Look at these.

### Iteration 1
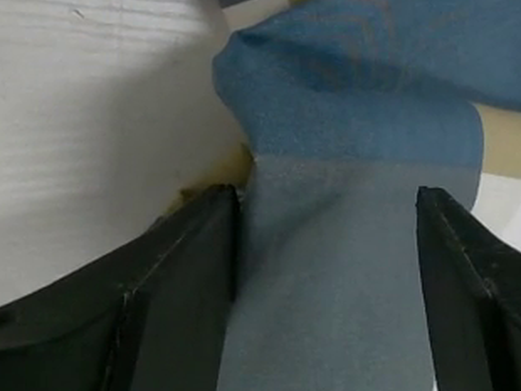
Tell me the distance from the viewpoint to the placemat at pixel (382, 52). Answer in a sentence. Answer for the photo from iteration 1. The placemat at pixel (382, 52) sits about 7.5 inches away.
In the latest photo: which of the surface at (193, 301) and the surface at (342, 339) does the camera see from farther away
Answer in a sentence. I'd go with the surface at (342, 339).

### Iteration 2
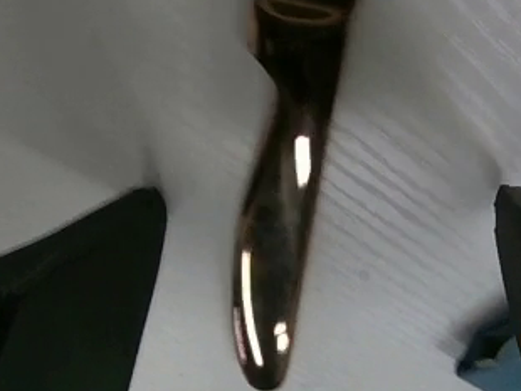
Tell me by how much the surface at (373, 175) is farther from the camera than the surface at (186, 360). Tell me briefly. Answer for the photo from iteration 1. 2.5 inches.
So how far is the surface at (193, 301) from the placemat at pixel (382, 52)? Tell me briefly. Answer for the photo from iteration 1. Just about 4.3 inches.
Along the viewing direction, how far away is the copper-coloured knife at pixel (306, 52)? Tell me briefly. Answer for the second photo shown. Approximately 5.1 inches.
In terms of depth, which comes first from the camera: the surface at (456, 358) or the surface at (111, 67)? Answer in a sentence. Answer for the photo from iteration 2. That's the surface at (111, 67).
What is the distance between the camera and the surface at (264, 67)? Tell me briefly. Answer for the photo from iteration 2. Depth: 5.3 inches.
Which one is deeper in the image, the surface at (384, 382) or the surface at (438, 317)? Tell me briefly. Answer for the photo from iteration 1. The surface at (384, 382), by depth.
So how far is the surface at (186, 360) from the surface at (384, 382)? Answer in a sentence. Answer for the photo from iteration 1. It comes to 3.8 inches.
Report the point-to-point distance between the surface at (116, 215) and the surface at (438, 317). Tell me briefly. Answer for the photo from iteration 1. Just about 4.4 inches.
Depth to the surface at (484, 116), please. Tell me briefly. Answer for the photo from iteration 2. Looks like 5.3 inches.
